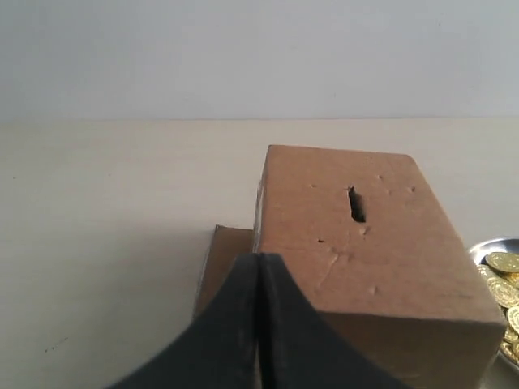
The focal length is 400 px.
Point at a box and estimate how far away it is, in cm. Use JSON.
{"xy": [373, 234], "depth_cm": 26.7}
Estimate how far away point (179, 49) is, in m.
0.620
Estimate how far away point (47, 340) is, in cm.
31.0
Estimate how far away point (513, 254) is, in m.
0.405
